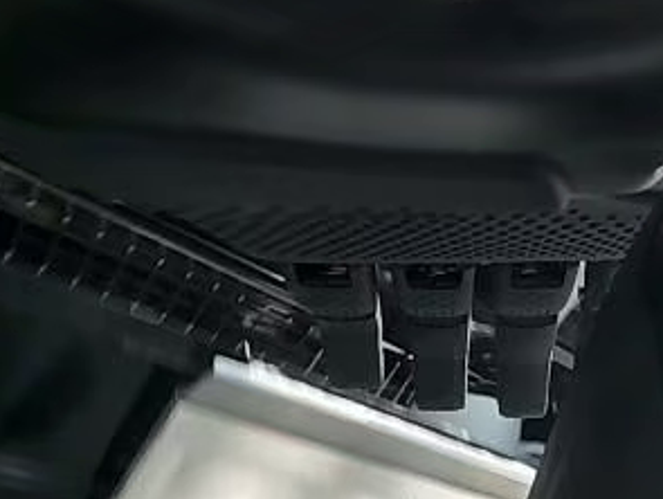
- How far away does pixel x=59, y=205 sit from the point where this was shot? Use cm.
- Its depth is about 48 centimeters.
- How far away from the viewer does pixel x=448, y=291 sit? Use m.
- Pixel x=448, y=291 sits about 0.14 meters away.
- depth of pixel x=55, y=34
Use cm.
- Its depth is about 6 centimeters.
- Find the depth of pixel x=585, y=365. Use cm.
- Depth: 7 centimeters.
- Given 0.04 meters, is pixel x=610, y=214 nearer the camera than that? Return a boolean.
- false
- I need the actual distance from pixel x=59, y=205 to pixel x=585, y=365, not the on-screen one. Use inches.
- Roughly 18 inches.
